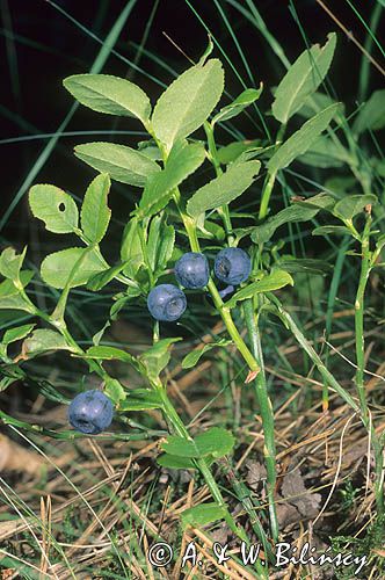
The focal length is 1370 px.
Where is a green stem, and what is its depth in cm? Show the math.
Position in the image: (264, 415)
Edges: (251, 299), (276, 541)
Size in the image = sqrt((276 - 251)**2 + (541 - 299)**2) = 243 px
True size ~ 4.6 cm
Depth = focal length * true size / size in the image = 1370 * 4.6 / 243 = 25.9 cm
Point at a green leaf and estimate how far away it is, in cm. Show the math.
Position in the image: (188, 102)
Edges: (158, 138), (219, 62)
Size in the image = sqrt((219 - 158)**2 + (138 - 62)**2) = 97 px
True size ~ 1.7 cm
Depth = focal length * true size / size in the image = 1370 * 1.7 / 97 = 24.0 cm
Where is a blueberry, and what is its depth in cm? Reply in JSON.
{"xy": [91, 412], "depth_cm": 23.8}
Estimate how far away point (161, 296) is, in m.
0.24
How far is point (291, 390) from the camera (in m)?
0.34
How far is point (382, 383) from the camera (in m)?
0.33
